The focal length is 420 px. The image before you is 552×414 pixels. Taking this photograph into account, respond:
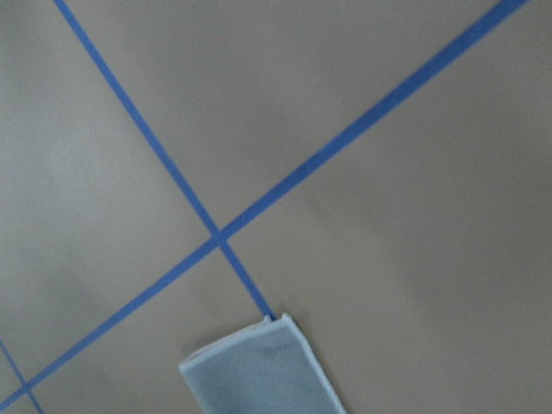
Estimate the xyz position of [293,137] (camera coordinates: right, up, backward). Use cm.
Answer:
(1.3, 5.3, -31.8)

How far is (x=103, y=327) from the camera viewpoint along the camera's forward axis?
461 millimetres

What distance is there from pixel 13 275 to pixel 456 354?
1.643 feet

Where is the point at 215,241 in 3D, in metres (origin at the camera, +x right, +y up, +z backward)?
(-0.054, -0.031, -0.369)

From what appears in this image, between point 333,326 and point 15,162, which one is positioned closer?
point 333,326

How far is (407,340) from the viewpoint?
313 millimetres

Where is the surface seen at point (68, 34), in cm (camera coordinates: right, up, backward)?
(-19.5, 16.2, -39.0)

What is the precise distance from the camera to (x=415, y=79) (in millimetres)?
274

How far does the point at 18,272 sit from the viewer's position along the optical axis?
508 mm

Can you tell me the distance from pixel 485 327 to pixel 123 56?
36.1cm

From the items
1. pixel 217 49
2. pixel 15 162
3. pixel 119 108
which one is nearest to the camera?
pixel 217 49

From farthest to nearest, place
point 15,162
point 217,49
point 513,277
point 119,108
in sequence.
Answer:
1. point 15,162
2. point 119,108
3. point 217,49
4. point 513,277

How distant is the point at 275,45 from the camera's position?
308mm

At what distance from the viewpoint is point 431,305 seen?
0.301m

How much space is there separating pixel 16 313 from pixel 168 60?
1.293 ft

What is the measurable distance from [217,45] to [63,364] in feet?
1.393

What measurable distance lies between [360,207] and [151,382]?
303 millimetres

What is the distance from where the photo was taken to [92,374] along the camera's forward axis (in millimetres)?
488

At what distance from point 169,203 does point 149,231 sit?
0.131 ft

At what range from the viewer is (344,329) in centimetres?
33.3

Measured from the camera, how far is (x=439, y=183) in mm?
281

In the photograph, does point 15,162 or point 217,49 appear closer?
point 217,49

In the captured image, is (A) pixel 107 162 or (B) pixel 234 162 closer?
(B) pixel 234 162
